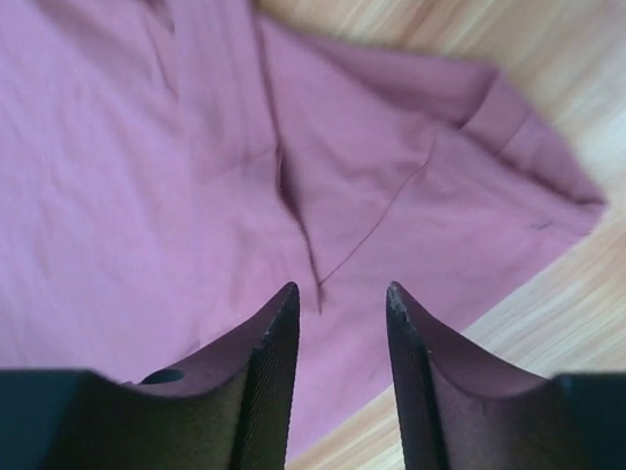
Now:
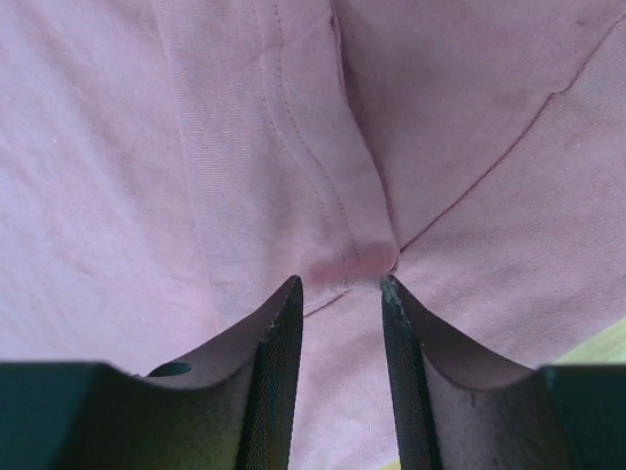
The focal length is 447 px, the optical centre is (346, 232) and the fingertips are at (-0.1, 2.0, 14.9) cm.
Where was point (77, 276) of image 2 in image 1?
[110, 280]
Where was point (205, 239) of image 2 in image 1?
[195, 263]
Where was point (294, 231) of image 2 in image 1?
[251, 268]
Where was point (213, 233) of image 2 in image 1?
[201, 260]
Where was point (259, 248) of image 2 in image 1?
[228, 273]
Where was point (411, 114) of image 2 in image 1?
[317, 205]
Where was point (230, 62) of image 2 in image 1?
[220, 167]
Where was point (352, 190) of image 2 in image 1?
[288, 245]
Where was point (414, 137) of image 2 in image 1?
[320, 218]
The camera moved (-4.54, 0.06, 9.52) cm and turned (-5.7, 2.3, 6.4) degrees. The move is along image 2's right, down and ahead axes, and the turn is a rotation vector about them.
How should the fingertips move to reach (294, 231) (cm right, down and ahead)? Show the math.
Match in image 1: (251, 268)
Lens distortion: small
With the camera's turn undone = (251, 268) rotated by (5.7, -2.3, -6.4) degrees = (235, 235)
Parallax in x = 235 - 294 = -59 px
Pixels from centre = 235 - 346 = -111 px
Depth = (focal length · move right - pixels from centre · move ahead) / parallax = (447 · (-4.54) - (-111) · 9.52) / (-59) = (-2029.38 - (-1056.72)) / (-59) = -972.66 / (-59) = 16.5 cm
Right of the camera = (x - centre x) · depth / focal length = (294 - 346) · 16.5 / 447 = -1.9 cm
Down from the camera = (y - centre y) · depth / focal length = (231 - 232) · 16.5 / 447 = 0.0 cm
From the fingertips = (right, down, depth) - fingertips = (-1.9, 0.0, 16.5) - (-0.1, 2.0, 14.9) = (-1.8, -2.0, 1.6) cm
If I closed now, would that point be between the fingertips? no
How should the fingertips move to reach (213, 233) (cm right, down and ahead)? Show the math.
Match in image 1: (201, 260)
Lens distortion: small
With the camera's turn undone = (201, 260) rotated by (5.7, -2.3, -6.4) degrees = (183, 233)
Parallax in x = 183 - 213 = -30 px
Pixels from centre = 183 - 346 = -163 px
Depth = (focal length · move right - pixels from centre · move ahead) / parallax = (447 · (-4.54) - (-163) · 9.52) / (-30) = (-2029.38 - (-1551.76)) / (-30) = -477.62 / (-30) = 15.9 cm
Right of the camera = (x - centre x) · depth / focal length = (213 - 346) · 15.9 / 447 = -4.7 cm
Down from the camera = (y - centre y) · depth / focal length = (233 - 232) · 15.9 / 447 = 0.0 cm
From the fingertips = (right, down, depth) - fingertips = (-4.7, 0.0, 15.9) - (-0.1, 2.0, 14.9) = (-4.6, -2.0, 1.0) cm
If I closed now, would that point be between the fingertips? no
